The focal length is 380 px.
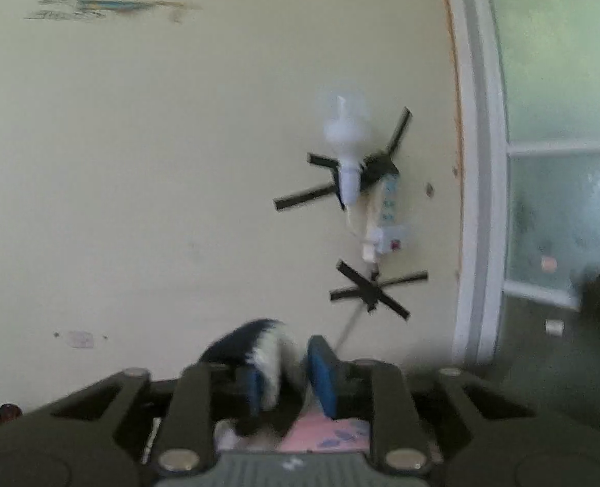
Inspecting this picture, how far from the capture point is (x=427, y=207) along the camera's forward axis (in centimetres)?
74.0

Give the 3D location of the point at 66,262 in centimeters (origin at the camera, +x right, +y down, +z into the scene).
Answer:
(-32.9, 2.5, 46.8)

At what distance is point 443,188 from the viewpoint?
759 millimetres

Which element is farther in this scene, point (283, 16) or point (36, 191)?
point (283, 16)

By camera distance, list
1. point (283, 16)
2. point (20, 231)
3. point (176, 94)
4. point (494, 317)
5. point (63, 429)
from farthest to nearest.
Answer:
point (494, 317) > point (283, 16) > point (176, 94) > point (20, 231) > point (63, 429)

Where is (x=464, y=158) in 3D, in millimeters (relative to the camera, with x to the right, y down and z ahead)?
(359, -186, 771)

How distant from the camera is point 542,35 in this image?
0.558 m

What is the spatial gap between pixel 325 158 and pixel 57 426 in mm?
603

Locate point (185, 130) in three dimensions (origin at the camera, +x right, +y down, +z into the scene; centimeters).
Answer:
(-16.7, -16.7, 53.0)

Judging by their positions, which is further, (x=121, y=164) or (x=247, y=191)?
(x=247, y=191)

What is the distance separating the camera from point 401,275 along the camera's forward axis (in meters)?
0.723

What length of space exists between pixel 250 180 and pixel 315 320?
26.1 cm

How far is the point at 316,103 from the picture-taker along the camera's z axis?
617 millimetres

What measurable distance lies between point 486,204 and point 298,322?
460 mm

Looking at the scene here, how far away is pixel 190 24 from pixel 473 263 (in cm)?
71.3

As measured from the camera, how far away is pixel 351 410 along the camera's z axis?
9.8cm

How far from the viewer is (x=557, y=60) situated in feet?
1.779

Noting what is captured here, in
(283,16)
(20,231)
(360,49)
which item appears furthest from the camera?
(360,49)

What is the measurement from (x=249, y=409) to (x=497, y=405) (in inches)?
2.50

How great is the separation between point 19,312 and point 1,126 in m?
0.272

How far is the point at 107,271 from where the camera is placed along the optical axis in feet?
1.626

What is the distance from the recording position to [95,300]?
490 mm

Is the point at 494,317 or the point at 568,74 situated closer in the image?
the point at 568,74
